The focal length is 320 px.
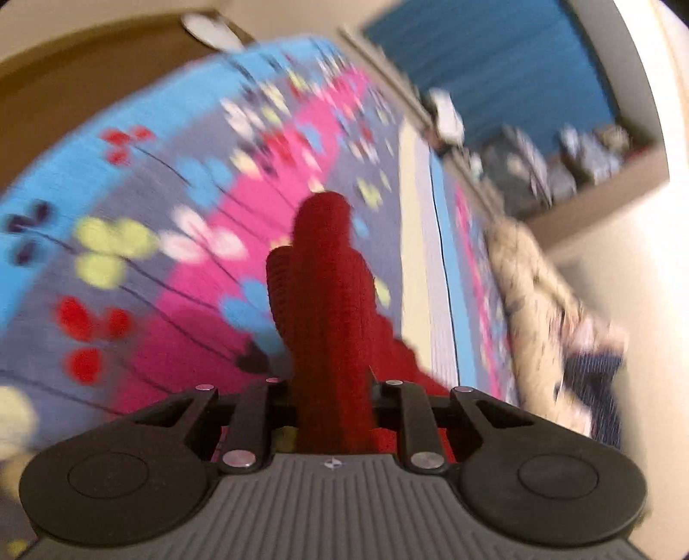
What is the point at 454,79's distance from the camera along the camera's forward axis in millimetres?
2056

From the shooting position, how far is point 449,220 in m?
1.10

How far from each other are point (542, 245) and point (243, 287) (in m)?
2.75

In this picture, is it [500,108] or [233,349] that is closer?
[233,349]

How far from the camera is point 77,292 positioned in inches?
6.75

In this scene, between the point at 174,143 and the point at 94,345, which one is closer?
the point at 94,345

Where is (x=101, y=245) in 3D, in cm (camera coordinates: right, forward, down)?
(-18.0, 19.8, -3.2)

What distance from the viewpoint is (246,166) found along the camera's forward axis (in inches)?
14.61

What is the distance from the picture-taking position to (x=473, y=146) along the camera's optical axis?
2432mm

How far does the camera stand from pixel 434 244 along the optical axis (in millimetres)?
823

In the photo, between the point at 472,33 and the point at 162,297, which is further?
the point at 472,33

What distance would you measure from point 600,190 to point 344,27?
2.23m

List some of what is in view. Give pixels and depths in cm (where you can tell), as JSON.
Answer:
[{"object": "bed", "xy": [194, 267], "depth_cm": 26.0}, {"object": "red knit", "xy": [332, 302]}]

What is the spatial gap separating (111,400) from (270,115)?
1.555 feet

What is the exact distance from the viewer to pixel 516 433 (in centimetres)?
6.3

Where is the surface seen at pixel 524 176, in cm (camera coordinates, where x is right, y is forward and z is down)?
(142.0, 200.1, -83.6)

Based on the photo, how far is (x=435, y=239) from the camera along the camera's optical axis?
847 mm

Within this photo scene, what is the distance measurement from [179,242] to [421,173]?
3.293 ft
